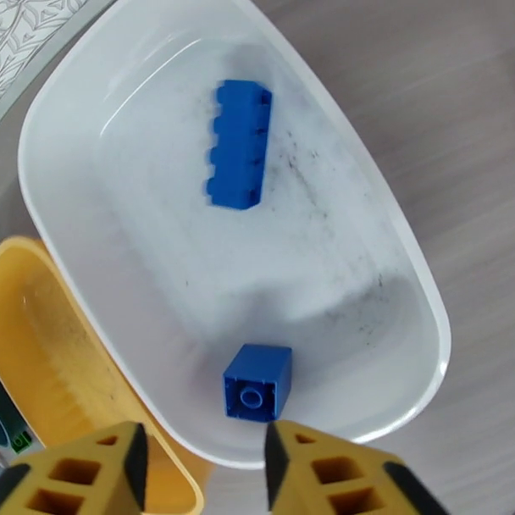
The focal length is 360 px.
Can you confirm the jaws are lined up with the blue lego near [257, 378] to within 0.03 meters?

no

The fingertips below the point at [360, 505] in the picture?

No.

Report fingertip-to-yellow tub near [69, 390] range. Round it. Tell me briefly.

roughly 0.28 meters

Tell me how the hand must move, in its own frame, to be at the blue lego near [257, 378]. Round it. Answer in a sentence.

Go 0.02 meters to the right, 0.05 meters down and 0.08 meters forward.

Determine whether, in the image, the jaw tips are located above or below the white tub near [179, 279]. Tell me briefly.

In the image, the jaw tips are below the white tub near [179, 279].

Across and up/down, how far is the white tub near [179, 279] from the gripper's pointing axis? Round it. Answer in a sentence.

To line the gripper up with the white tub near [179, 279] in its own frame, it should move 0.02 meters to the left and 0.03 meters down.

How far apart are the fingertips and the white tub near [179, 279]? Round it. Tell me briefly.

Approximately 0.15 meters.

